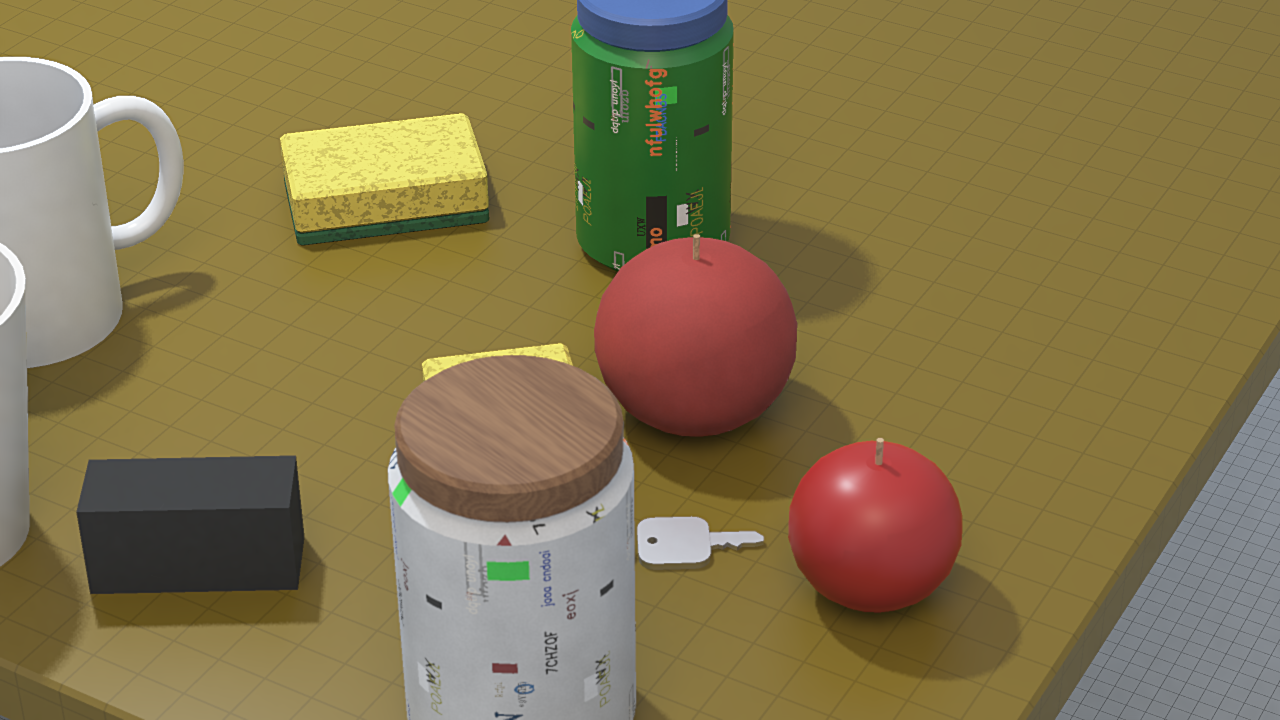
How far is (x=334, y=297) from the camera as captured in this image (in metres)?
1.115

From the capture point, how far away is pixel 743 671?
923mm

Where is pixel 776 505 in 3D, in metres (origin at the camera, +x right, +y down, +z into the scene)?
(0.052, 0.055, 0.999)

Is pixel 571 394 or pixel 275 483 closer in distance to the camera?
pixel 571 394

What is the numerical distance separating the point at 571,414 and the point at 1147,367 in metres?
0.330

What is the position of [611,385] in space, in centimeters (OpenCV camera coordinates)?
(-1.1, 1.0, 101.4)

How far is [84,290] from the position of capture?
1070 mm

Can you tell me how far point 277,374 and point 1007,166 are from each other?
353 millimetres

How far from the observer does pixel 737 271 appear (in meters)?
1.001

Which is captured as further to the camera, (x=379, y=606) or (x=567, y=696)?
(x=379, y=606)

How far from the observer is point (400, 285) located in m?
1.122

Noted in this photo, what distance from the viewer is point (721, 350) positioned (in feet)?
3.241

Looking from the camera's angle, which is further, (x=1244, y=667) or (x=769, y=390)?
(x=1244, y=667)

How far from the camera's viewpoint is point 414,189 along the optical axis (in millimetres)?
1142

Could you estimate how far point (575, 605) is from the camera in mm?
833

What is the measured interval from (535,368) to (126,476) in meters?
0.187

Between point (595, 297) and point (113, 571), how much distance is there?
10.11 inches
